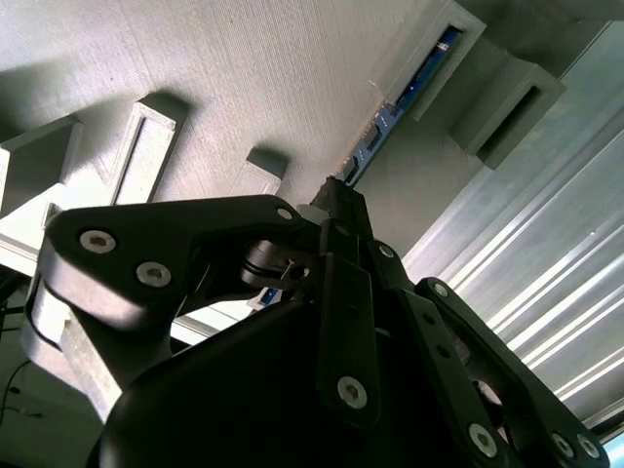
**Question:** camera to the grey holder plate located at (244, 77) distance pls
In cm, please. Format: JSON
**Answer:** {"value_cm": 15.2}

**Question:** The spot at pixel (518, 232) is how far from the camera? In cm, please. Format: JSON
**Answer:** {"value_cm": 19.0}

**Question:** Check which of the spot at pixel (118, 93) and the spot at pixel (469, 254) is farther from the camera. Format: JSON
**Answer:** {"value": "spot at pixel (469, 254)"}

**Question:** How far is the spot at pixel (565, 269) from me, looking through this camera? In cm, please. Format: JSON
**Answer:** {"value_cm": 20.0}

**Question:** What's the distance to the spot at pixel (80, 215) from the camera position? In cm, please. Format: JSON
**Answer:** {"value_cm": 7.9}

